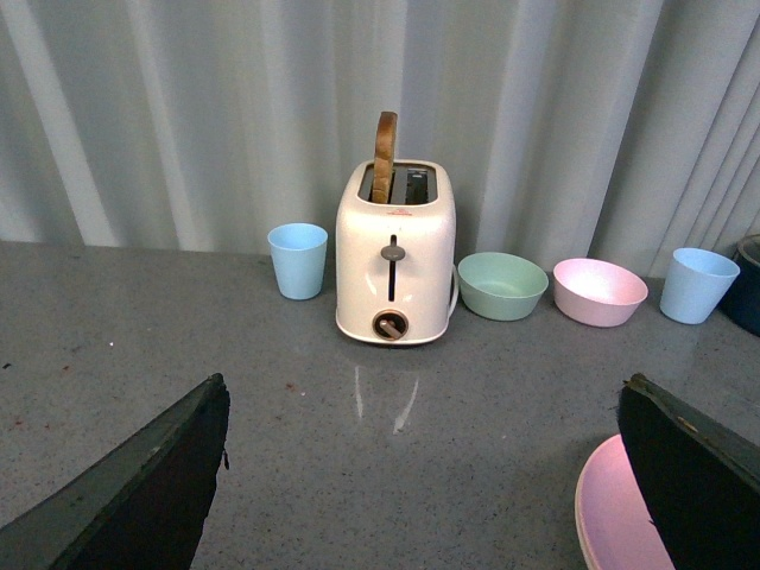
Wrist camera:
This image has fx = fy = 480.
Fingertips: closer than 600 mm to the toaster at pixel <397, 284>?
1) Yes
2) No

1)

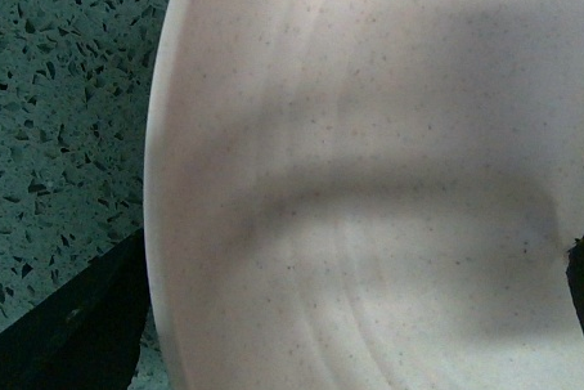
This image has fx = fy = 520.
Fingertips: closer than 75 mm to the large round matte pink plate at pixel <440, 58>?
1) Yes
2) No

1)

